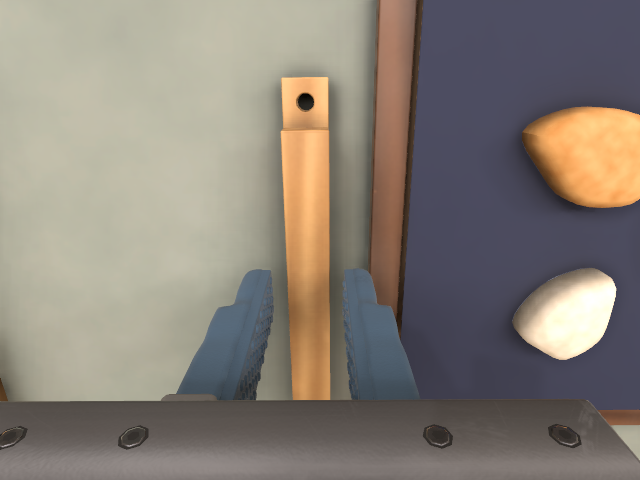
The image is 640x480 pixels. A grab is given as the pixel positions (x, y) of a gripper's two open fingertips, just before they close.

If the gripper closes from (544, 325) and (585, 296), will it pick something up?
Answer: No

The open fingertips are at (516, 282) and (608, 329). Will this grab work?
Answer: Yes

